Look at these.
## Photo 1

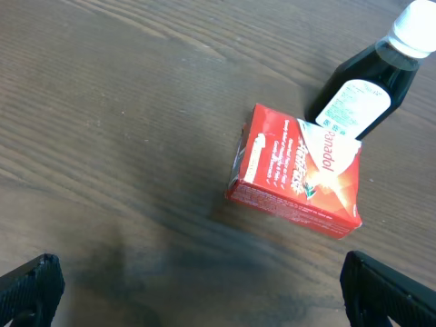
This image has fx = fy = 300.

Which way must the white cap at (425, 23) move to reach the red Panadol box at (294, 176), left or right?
left
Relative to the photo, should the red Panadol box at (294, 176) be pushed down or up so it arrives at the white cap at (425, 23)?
up
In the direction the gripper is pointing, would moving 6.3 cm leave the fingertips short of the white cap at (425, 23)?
Yes
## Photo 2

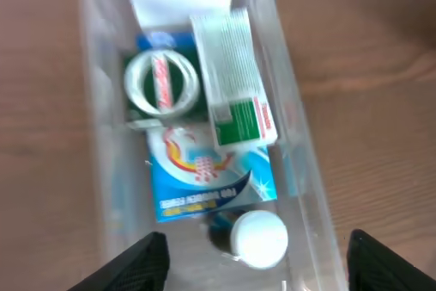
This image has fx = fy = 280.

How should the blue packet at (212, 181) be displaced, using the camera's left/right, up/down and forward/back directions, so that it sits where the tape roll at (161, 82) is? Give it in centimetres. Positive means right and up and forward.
[-4.1, +8.2, -0.9]
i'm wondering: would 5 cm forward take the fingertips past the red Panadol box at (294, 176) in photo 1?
No
